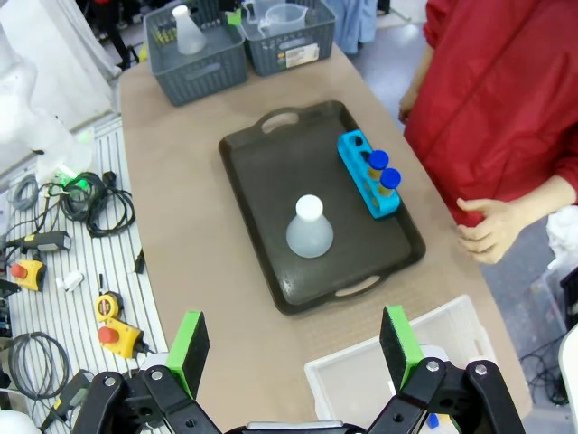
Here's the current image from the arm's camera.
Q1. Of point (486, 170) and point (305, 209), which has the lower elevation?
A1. Point (486, 170).

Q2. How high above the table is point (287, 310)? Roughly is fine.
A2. Approximately 22 millimeters.

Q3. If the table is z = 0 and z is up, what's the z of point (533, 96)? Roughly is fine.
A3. Approximately 261 millimeters.

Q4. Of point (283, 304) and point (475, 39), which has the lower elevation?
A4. Point (283, 304).

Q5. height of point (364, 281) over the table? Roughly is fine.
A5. Approximately 0 millimeters.

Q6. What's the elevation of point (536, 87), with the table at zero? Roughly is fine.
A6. Approximately 276 millimeters.

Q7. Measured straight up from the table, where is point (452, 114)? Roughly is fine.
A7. Approximately 105 millimeters.

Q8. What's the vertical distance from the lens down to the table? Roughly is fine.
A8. Approximately 576 millimeters.

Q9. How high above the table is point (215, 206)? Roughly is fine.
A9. Approximately 0 millimeters.

